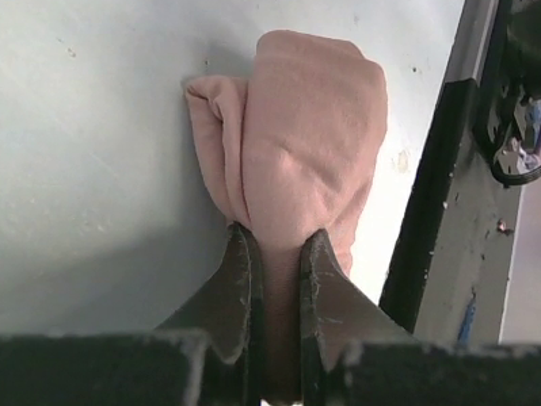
I need the depth offset of the point at (373, 225) relative to the point at (164, 287), please. Give it in centimeters. Return JSON.
=> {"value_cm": 8.9}
Can you tell how far the point at (235, 318) is from the camera (centimeters)? Return JSON.
=> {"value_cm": 8.6}
Tell me the distance from the viewpoint to the point at (58, 110). Give it in centimeters. Return JSON.
=> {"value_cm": 11.8}
Is the point at (376, 229) in front of the point at (88, 138), as seen from the camera? Return JSON.
=> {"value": false}
Along the viewing direction, how far away is the point at (330, 263) (centimeters)? Return JSON.
=> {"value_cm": 11.5}
how far the point at (235, 318) from the point at (88, 138)
Give it in centimeters. Return JSON.
=> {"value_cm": 6.2}
